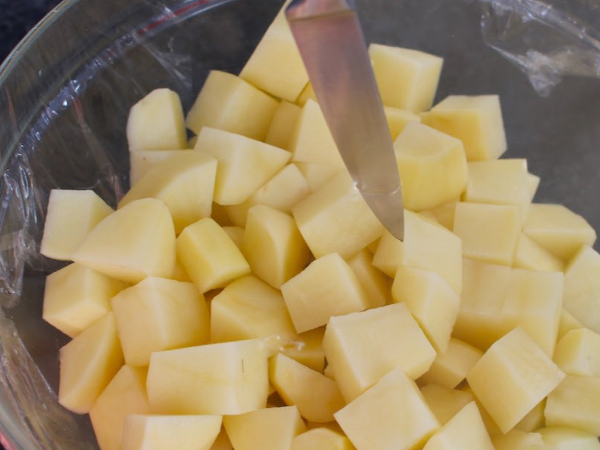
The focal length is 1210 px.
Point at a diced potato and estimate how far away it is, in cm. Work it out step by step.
Location: (210, 379)
Edges: (147, 385), (268, 372)
Size in pixels = √((268 - 147)² + (385 - 372)²) = 122 px
Physical size ≈ 3.6 cm
Distance = focal length · physical size / size in pixels = 1210 · 3.6 / 122 = 35.7 cm
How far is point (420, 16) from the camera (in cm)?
44.8
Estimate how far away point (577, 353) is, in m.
0.393
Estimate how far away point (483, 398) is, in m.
0.380
